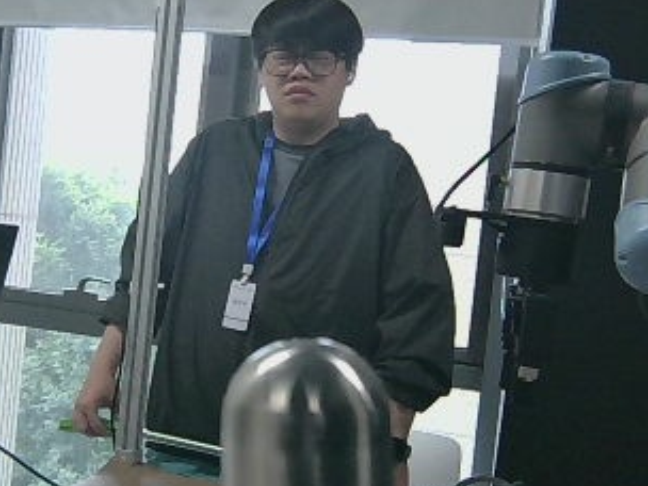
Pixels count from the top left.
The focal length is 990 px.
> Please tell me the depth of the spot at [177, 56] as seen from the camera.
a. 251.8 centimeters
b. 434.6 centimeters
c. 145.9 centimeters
c. 145.9 centimeters
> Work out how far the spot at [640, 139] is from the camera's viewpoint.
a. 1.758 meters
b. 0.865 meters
b. 0.865 meters
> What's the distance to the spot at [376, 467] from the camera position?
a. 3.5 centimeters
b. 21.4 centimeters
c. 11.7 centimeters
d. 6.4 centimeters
c. 11.7 centimeters
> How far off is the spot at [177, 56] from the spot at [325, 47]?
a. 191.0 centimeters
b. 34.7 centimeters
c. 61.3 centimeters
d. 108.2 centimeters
b. 34.7 centimeters
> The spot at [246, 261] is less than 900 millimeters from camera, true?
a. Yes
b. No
b. No
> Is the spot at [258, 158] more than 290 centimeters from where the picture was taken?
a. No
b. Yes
a. No
